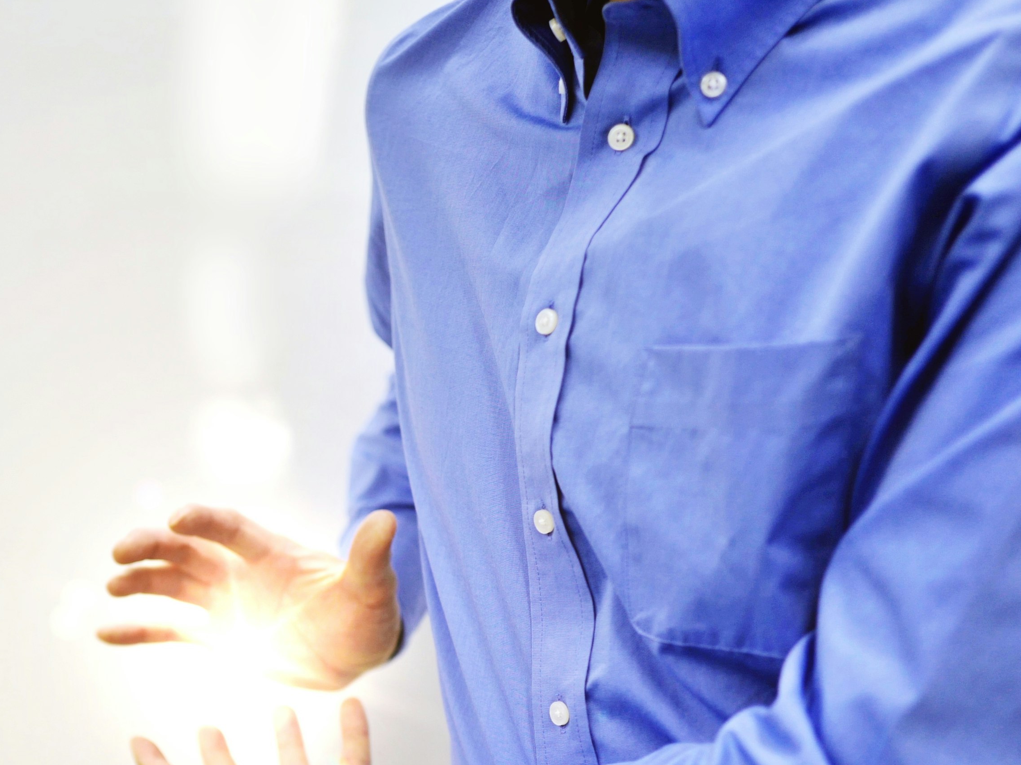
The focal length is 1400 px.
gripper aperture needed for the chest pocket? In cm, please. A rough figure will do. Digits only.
10
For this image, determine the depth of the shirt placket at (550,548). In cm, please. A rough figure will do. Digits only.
72
